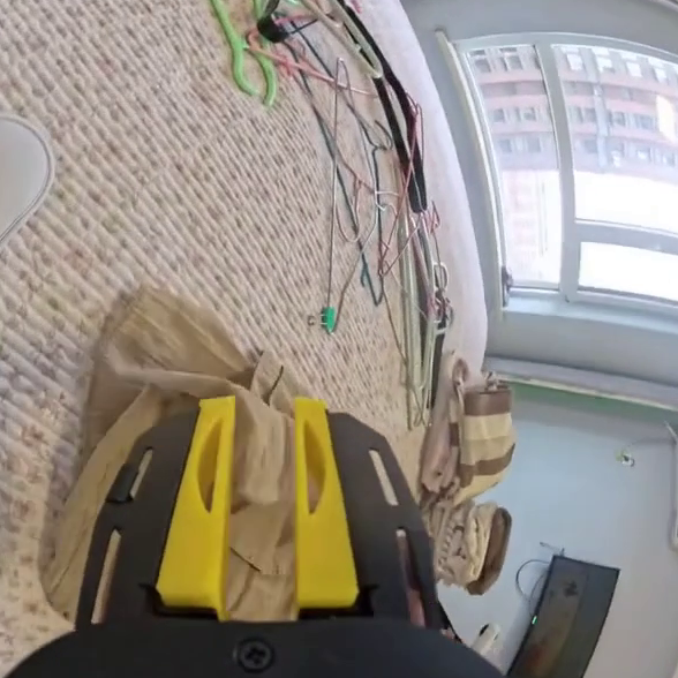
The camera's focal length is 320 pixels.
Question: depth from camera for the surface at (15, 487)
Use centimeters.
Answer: 12.1 centimeters

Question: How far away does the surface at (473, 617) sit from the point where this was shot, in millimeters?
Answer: 1624 millimeters

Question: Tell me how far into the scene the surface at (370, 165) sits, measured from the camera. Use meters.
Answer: 0.508 meters

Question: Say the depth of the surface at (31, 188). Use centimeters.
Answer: 13.2 centimeters

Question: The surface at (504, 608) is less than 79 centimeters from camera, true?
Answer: Nope

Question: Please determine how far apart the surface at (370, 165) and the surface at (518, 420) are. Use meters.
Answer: 2.757 meters

